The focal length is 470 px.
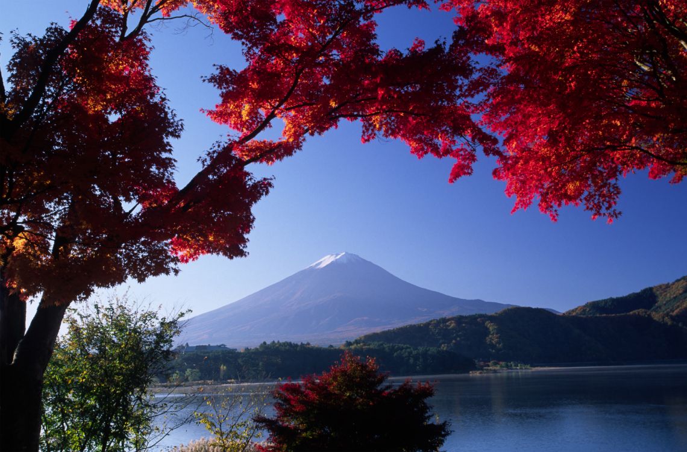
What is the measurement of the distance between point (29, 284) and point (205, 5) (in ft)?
15.4

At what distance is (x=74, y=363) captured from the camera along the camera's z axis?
22.1ft

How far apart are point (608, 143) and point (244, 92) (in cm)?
505

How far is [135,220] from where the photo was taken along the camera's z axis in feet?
15.3

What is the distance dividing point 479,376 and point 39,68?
57.9 metres

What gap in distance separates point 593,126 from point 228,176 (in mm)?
4938

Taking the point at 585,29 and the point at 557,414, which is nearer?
the point at 585,29

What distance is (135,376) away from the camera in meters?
6.55

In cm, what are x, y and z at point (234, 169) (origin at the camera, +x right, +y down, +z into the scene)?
(-125, -65, 540)

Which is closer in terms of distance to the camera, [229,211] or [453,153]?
[229,211]

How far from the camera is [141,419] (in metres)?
6.70

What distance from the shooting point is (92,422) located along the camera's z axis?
640 cm

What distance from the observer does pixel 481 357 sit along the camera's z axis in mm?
67312

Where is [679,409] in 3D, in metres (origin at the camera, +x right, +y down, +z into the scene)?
(18.55, 10.13, 26.00)

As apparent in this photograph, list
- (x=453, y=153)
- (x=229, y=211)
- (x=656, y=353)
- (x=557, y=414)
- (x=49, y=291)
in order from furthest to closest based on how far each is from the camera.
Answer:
1. (x=656, y=353)
2. (x=557, y=414)
3. (x=453, y=153)
4. (x=229, y=211)
5. (x=49, y=291)

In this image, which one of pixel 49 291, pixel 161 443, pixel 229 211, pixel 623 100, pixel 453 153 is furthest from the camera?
pixel 161 443

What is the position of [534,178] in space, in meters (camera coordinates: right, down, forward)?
(2.95, -0.74, 7.29)

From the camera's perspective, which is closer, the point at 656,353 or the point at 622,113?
the point at 622,113

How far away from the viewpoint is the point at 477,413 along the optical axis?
91.8 ft

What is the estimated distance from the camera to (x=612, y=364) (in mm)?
74938

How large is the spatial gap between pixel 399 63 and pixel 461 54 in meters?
0.90

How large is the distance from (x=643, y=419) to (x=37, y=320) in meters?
27.3

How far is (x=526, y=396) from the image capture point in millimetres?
35875
